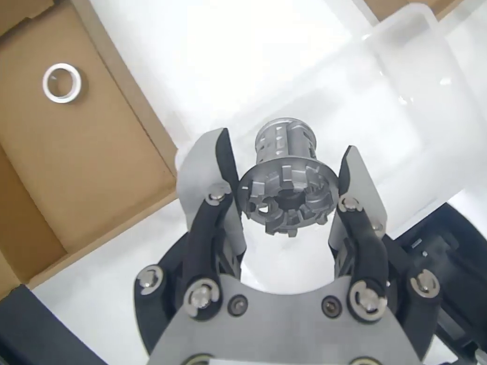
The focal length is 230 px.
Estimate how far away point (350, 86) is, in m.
0.30
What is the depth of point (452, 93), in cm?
31.3
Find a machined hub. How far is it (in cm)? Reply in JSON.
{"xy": [289, 192], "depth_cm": 11.7}
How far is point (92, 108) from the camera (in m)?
0.28
